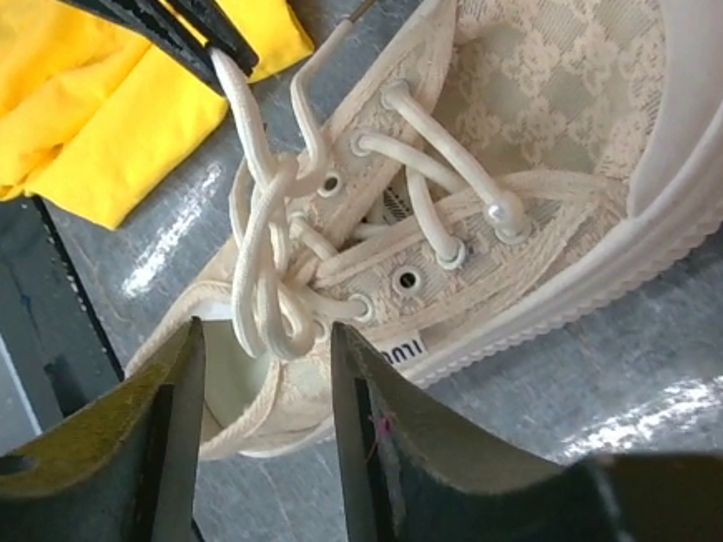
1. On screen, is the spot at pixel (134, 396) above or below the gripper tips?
below
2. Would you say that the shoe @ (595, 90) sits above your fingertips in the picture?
yes
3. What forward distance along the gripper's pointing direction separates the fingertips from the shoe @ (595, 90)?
5.4 cm
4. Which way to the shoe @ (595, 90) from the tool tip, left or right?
right
